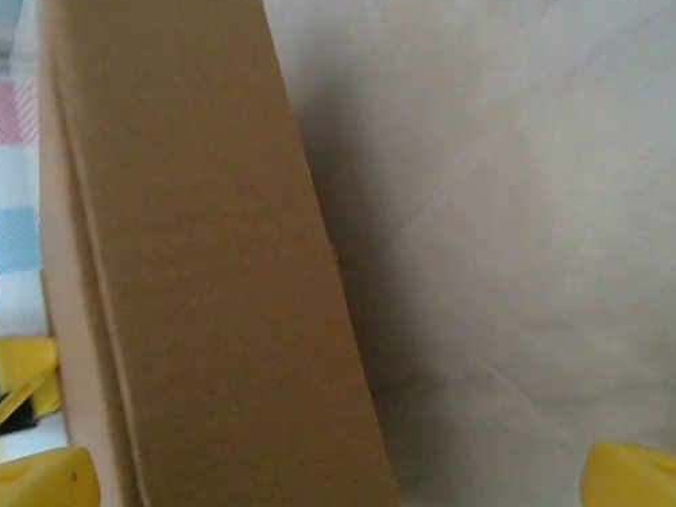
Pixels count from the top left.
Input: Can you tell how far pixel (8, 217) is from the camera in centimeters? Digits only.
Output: 71.6
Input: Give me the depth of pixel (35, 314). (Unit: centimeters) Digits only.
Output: 72.5
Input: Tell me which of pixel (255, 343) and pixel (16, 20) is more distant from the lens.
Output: pixel (16, 20)
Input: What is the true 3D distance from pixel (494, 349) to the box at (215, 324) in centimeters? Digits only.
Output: 6.5
